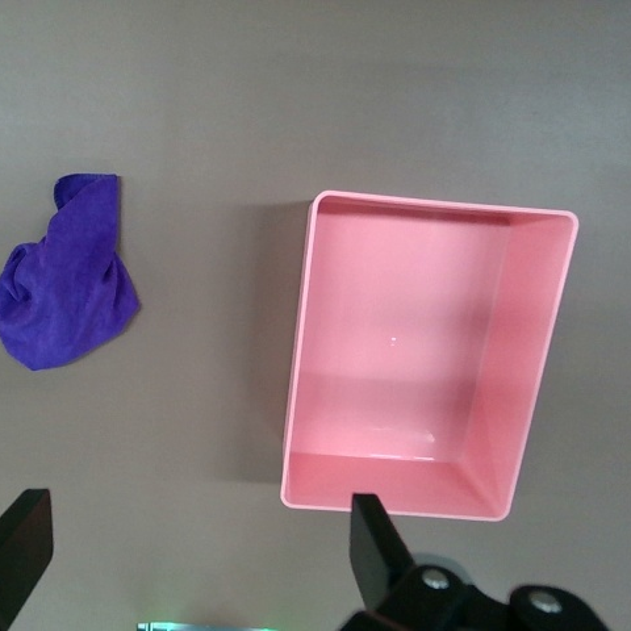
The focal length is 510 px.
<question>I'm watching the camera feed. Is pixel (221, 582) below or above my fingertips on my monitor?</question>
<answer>below</answer>
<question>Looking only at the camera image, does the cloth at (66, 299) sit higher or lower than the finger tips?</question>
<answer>higher</answer>
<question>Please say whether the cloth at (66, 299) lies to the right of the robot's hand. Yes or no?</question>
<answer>no</answer>
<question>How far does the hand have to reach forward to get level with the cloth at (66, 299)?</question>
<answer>38.5 cm</answer>
